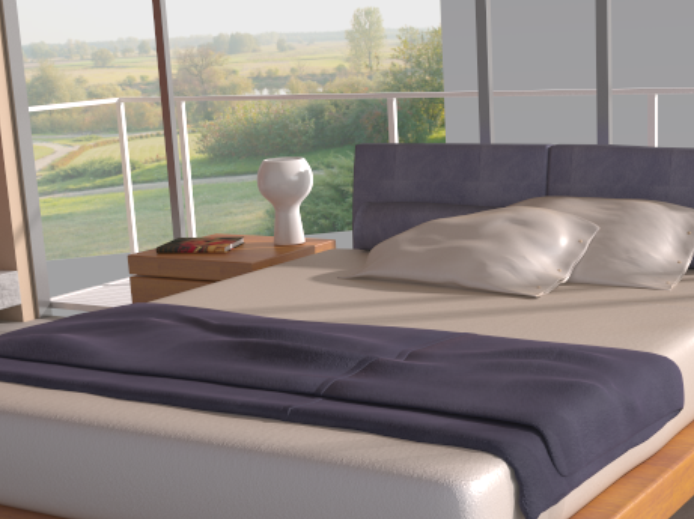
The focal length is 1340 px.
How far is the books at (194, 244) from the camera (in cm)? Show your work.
Opposite edges: (158, 246), (243, 244)
True size ≈ 34.5 cm
Size in the image = √((243 - 158)² + (246 - 244)²) = 85 px
Depth = focal length · true size / size in the image = 1340 · 34.5 / 85 = 543.9 cm
